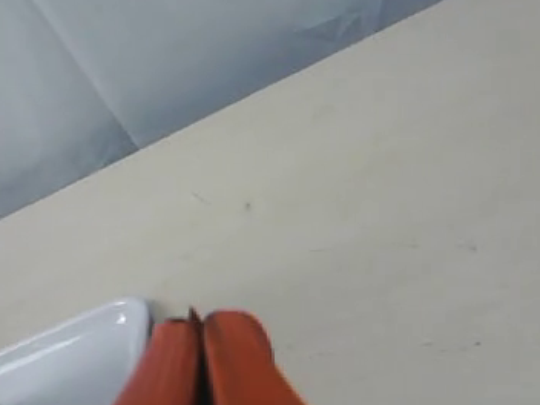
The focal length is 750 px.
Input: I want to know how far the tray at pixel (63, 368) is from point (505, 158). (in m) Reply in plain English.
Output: The tray at pixel (63, 368) and point (505, 158) sit about 0.311 m from each other.
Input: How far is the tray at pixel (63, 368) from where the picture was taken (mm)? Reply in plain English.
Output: In this image, the depth of the tray at pixel (63, 368) is roughly 501 mm.
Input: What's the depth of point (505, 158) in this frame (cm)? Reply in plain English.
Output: Measured from the camera, point (505, 158) is 46.7 cm away.
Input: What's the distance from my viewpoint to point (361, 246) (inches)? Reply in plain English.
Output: Point (361, 246) lies at roughly 18.3 in from the camera.
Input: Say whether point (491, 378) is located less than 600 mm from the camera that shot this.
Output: Yep.
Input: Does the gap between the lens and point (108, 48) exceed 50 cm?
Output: Yep.
